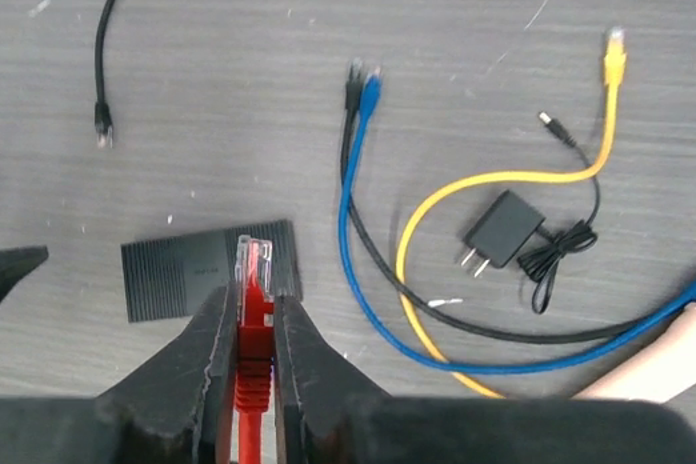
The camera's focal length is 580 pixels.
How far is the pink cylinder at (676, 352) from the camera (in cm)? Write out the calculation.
Actual size: about 4.1 cm
Opposite edges: (667, 329), (691, 387)
Size in the image = sqrt((691 - 667)^2 + (387 - 329)^2) = 63 px
Depth = focal length * actual size / size in the image = 580 * 4.1 / 63 = 37.7 cm
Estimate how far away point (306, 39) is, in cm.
47.6
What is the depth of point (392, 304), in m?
0.452
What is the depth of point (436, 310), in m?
0.446
